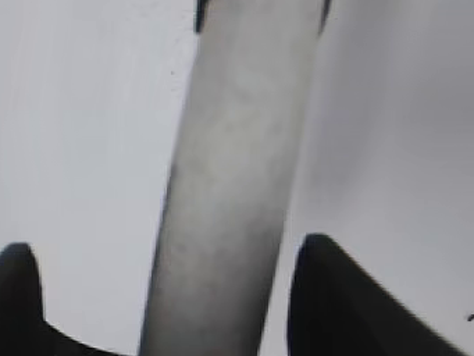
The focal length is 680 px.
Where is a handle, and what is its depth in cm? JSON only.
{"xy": [243, 163], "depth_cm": 8.7}
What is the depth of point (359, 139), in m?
0.238
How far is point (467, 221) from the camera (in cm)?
24.7
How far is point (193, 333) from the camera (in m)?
0.095
